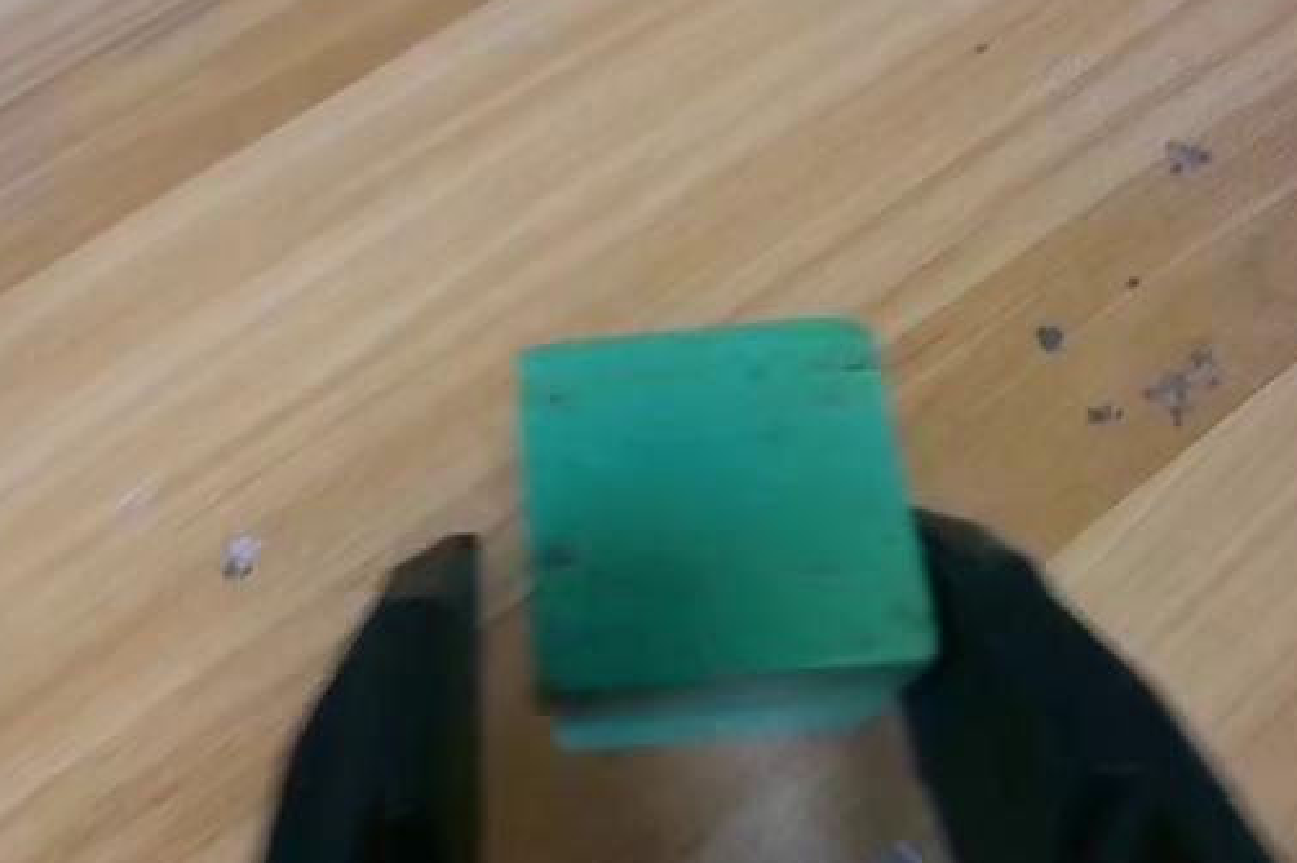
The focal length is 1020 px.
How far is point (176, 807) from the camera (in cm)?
13.6
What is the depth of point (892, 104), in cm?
17.3
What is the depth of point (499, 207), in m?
0.170
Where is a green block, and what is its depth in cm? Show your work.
Position in the image: (732, 585)
Edge pixels: (532, 551), (913, 515)
Size in the image = sqrt((913 - 532)^2 + (551 - 515)^2) = 383 px
True size ≈ 4.0 cm
Distance = focal length * true size / size in the image = 1020 * 4.0 / 383 = 10.7 cm
